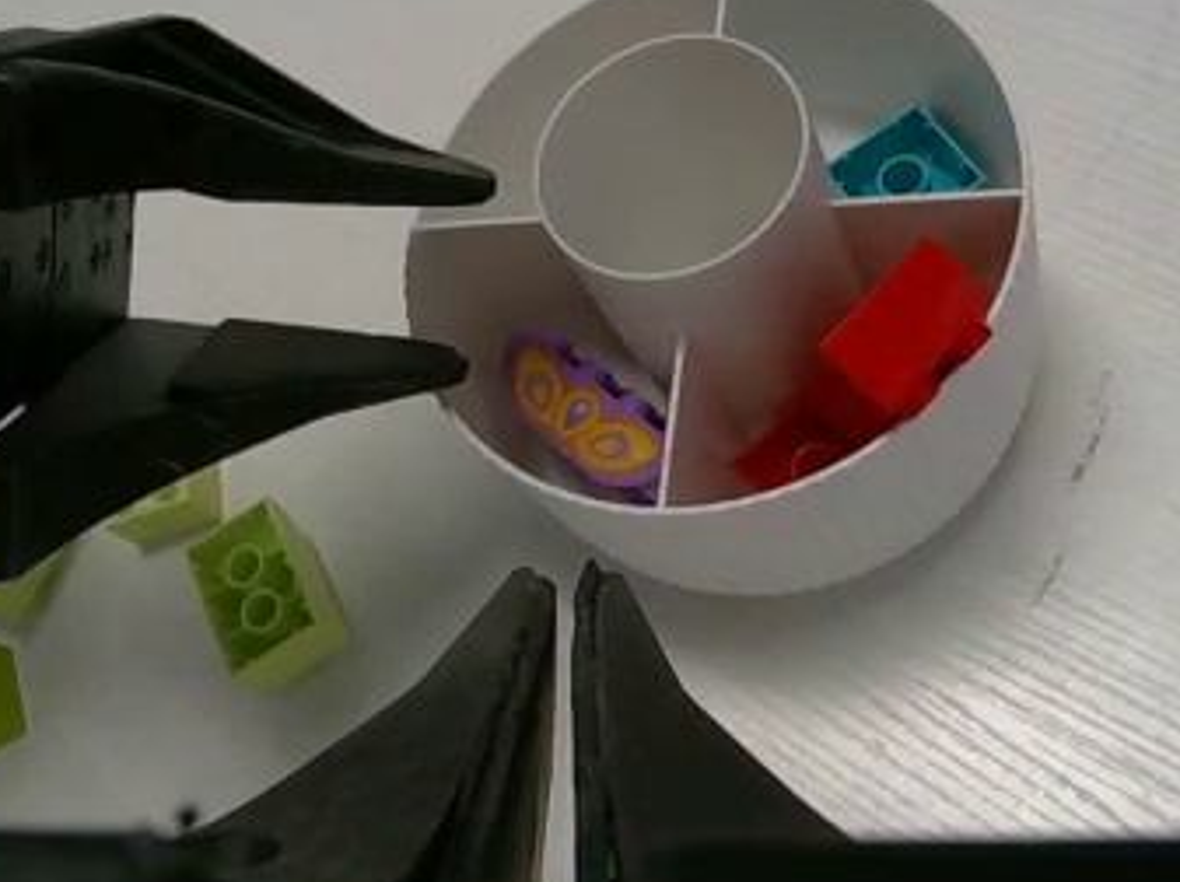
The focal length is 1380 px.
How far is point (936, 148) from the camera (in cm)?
34.4
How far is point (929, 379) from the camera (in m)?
0.273
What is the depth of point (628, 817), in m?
0.078
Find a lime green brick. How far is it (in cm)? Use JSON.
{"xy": [260, 579], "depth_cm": 40.6}
